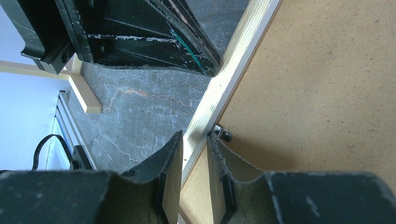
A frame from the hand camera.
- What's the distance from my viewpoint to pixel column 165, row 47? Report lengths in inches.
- approximately 5in
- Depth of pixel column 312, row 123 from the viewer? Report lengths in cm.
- approximately 11cm
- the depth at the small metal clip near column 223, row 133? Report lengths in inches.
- approximately 6in
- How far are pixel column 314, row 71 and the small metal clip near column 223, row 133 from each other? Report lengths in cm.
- approximately 7cm
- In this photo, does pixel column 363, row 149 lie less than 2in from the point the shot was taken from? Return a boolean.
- false
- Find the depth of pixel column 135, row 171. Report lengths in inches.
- approximately 3in
